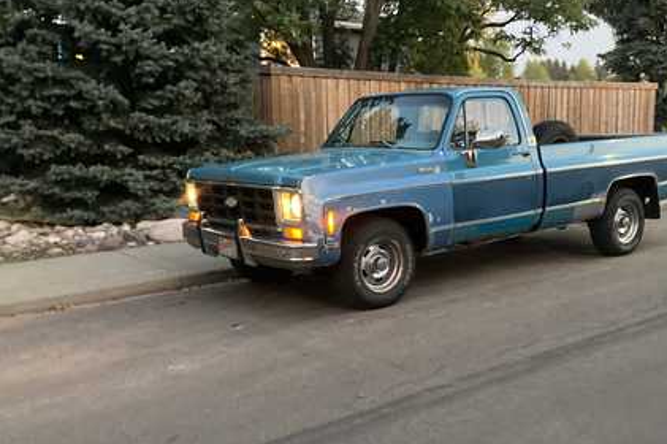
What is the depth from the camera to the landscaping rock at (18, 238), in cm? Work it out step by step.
Opposite edges: (6, 244), (32, 233)
Actual span across the view ≈ 34.3 cm
Span in the image = sqrt((32 - 6)^2 + (244 - 233)^2) = 28 px
Focal length ≈ 750 px
Distance = focal length * actual span / span in the image = 750 * 34.3 / 28 = 918.7 cm
